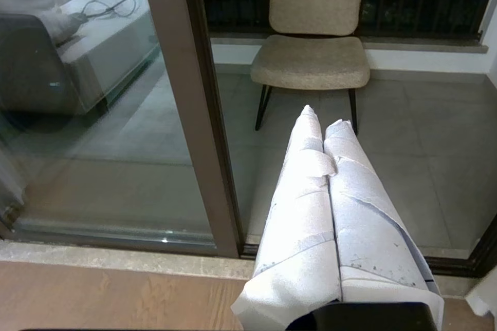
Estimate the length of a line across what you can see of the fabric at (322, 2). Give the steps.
Real size ≈ 52.7 cm
Opposite edges: (269, 1), (359, 3)
Size in pixels = √((359 − 269)² + (3 − 1)²) = 90 px
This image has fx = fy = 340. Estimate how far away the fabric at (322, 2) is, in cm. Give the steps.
Distance = focal length × real size / size in pixels = 340 × 52.7 / 90 = 199.1 cm
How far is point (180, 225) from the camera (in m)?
1.27
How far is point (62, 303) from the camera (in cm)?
121.0
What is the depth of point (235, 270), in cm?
130.3
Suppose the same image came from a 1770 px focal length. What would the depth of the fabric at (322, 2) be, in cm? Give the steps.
Distance = focal length × real size / size in pixels = 1770 × 52.7 / 90 = 1036.4 cm
